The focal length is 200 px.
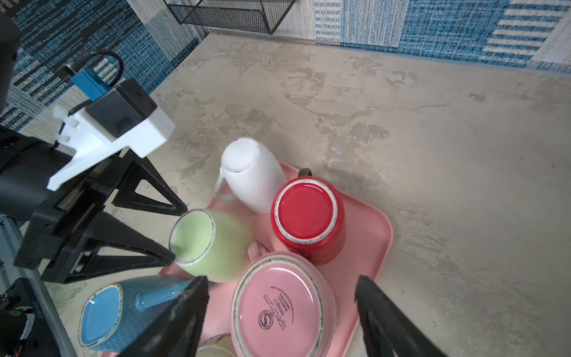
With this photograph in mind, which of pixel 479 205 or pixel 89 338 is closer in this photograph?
pixel 89 338

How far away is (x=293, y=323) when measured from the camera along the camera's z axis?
0.502ft

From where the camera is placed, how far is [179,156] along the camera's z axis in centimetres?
43.9

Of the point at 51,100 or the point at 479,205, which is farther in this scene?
the point at 51,100

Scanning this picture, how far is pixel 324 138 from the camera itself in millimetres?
363

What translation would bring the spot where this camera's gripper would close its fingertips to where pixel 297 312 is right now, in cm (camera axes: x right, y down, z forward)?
(1.3, 4.8, 6.1)

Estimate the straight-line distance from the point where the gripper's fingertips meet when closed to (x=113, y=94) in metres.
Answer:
0.152

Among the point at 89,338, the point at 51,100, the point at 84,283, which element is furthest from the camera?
the point at 51,100

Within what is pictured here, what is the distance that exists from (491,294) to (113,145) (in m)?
0.384

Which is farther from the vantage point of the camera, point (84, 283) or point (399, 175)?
point (84, 283)

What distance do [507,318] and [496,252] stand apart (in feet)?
0.203

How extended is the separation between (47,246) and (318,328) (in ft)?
0.674

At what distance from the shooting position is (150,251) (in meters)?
0.181

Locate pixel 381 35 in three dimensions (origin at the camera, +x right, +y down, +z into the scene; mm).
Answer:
(214, -285, 434)

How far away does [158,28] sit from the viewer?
2.020 feet

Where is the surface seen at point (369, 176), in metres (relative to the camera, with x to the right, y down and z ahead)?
(0.135, 0.001, 0.311)

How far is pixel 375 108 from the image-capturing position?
36.6cm

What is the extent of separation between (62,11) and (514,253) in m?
0.905

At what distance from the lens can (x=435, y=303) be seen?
0.742 feet

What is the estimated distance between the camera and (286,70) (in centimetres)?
47.9

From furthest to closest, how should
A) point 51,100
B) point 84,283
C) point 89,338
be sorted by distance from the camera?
point 51,100, point 84,283, point 89,338

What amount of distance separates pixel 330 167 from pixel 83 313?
1.146 feet

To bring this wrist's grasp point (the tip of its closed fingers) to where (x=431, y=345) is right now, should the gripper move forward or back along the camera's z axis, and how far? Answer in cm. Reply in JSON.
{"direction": "back", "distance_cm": 3.5}

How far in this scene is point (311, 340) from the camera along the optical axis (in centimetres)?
14.4

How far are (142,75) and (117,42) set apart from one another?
0.092 m

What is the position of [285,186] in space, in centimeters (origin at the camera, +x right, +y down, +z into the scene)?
(0.3, 1.2, 23.8)

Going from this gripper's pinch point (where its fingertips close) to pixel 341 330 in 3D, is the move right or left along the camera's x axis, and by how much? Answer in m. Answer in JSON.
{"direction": "right", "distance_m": 0.070}
